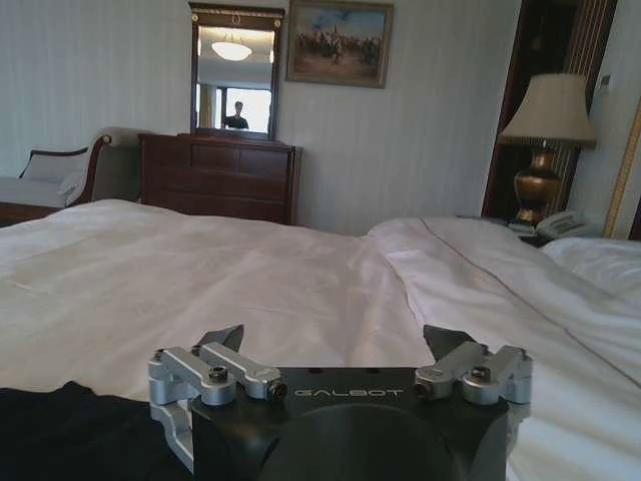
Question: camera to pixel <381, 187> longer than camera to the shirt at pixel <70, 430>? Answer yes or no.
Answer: Yes

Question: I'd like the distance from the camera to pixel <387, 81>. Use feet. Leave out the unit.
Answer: 10.3

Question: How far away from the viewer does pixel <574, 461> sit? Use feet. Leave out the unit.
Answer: 1.1

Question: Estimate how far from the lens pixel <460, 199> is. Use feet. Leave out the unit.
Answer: 10.8

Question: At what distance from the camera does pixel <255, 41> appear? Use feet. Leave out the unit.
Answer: 10.1

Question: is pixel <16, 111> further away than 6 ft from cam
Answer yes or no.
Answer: Yes

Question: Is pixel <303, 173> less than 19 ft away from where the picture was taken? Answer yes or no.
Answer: Yes

